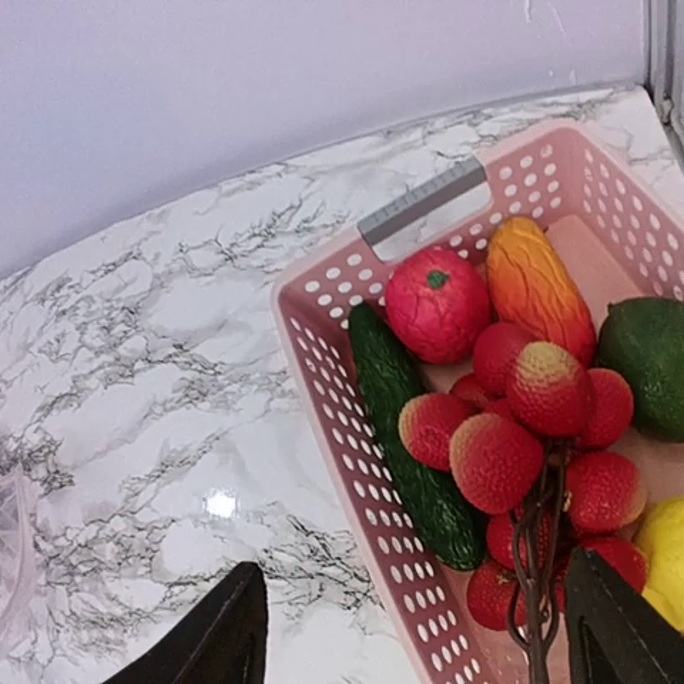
- If the box drawn around the dark green cucumber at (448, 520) is expanded until it covers the green fruit at (656, 342) too, which vertical edge of the box stays where it was, the right or left one?
= left
- A point one quarter of the way from the green fruit at (656, 342) toward the dark green cucumber lies on which side of the green fruit at (656, 342), right or left?
= left
